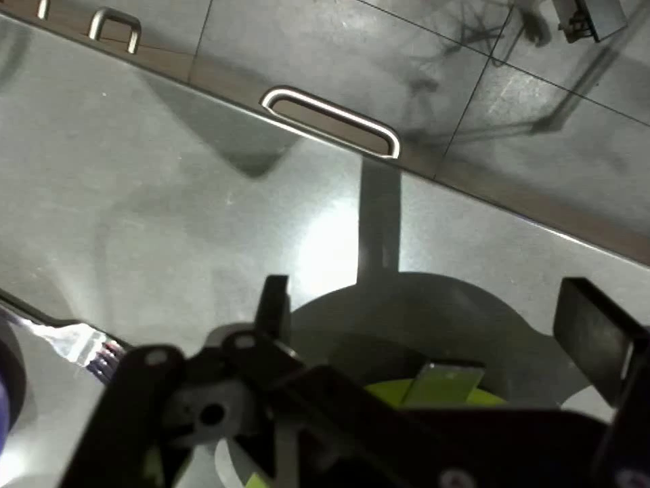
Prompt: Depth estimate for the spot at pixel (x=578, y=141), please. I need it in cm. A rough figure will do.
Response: 117 centimeters from the camera.

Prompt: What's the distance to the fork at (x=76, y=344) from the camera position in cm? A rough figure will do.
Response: Close to 27 centimeters.

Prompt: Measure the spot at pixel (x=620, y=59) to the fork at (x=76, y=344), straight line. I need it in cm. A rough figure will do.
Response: 125 centimeters

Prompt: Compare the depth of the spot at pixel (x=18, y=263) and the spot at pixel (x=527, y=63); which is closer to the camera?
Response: Going with the spot at pixel (x=18, y=263).

